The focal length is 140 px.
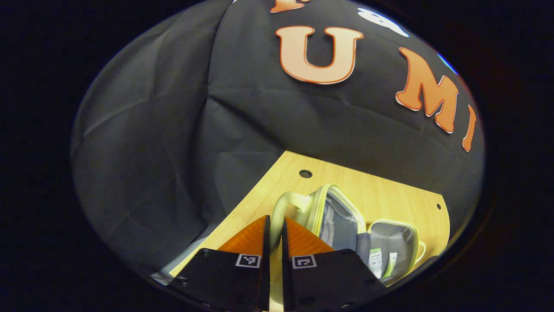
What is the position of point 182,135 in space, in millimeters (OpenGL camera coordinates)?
(-459, 124, -559)

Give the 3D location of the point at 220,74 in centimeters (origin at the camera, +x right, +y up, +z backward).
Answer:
(-28.3, 48.2, -54.3)

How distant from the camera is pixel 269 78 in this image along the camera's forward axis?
1.653 feet

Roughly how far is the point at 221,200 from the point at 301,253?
3.000ft

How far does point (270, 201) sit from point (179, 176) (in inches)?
19.58

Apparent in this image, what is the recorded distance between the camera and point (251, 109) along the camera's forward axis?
0.624 m

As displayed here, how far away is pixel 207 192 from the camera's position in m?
0.789

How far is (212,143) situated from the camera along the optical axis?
0.719m

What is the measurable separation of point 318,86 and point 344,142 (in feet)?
0.939

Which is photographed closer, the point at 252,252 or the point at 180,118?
the point at 252,252

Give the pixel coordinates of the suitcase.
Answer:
(346, 216)

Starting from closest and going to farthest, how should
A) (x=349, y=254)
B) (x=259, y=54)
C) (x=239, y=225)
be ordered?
(x=349, y=254), (x=239, y=225), (x=259, y=54)

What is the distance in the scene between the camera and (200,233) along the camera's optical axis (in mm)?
784

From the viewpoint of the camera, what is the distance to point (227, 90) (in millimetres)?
585

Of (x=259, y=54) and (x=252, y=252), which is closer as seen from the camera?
(x=252, y=252)

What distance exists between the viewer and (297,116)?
1.868ft

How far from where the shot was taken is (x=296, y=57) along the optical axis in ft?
1.314

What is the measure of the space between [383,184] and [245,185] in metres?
0.800

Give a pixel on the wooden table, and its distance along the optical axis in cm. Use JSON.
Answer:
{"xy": [381, 190], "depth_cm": 51.8}
